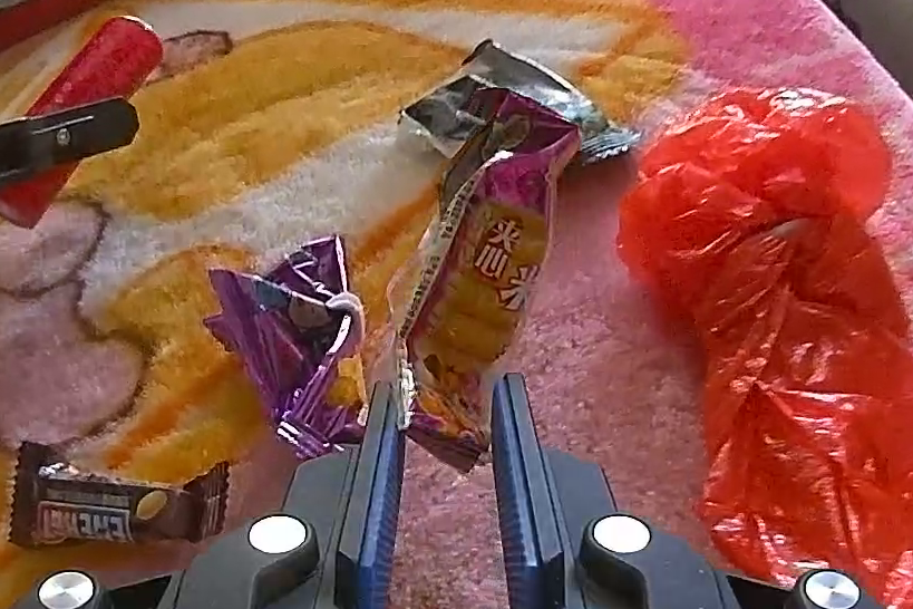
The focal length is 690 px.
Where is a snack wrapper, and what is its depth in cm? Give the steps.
Position in the image: (460, 296)
Opposite edges: (416, 441), (522, 95)
Size in pixels = √((522 - 416)² + (441 - 95)²) = 362 px
Actual size ≈ 7.2 cm
Distance from the camera = focal length × actual size / size in pixels = 690 × 7.2 / 362 = 13.7 cm
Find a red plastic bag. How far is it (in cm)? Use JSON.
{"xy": [746, 211], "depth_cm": 14.2}
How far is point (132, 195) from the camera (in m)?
0.266
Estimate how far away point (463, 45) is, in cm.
28.2
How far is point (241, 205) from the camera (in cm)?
24.5
